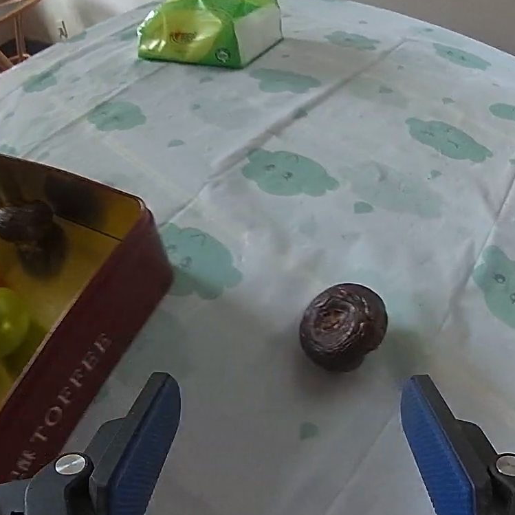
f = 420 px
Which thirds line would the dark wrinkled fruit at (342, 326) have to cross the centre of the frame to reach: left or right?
left

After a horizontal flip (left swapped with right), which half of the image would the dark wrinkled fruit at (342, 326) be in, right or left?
left

